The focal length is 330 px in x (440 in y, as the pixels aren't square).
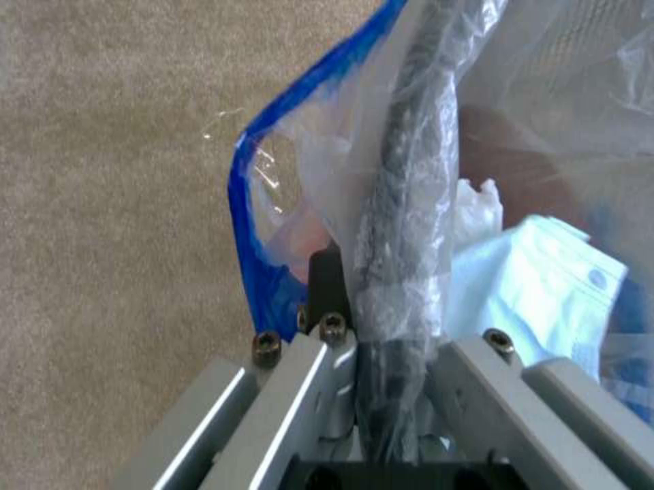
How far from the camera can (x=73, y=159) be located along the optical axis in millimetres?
377

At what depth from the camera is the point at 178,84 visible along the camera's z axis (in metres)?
0.406

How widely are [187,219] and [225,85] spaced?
0.447ft

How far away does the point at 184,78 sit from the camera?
40.8 centimetres

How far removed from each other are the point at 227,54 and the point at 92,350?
30.7 cm

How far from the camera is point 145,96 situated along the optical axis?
396mm

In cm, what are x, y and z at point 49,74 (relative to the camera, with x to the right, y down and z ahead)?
(-32.1, -14.9, 38.1)

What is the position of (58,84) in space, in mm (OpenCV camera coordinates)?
(-311, -141, 382)

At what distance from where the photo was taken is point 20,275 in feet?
1.153

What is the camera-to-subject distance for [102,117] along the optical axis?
38.7 centimetres

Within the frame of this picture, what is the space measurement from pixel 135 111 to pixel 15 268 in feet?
0.587

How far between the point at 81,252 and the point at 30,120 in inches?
4.98

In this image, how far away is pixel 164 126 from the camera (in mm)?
398

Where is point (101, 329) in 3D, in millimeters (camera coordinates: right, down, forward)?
(-250, 70, 367)

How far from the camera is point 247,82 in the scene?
16.84 inches

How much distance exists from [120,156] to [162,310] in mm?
145

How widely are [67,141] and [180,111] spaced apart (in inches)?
5.02

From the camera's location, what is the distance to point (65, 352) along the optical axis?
0.355 meters
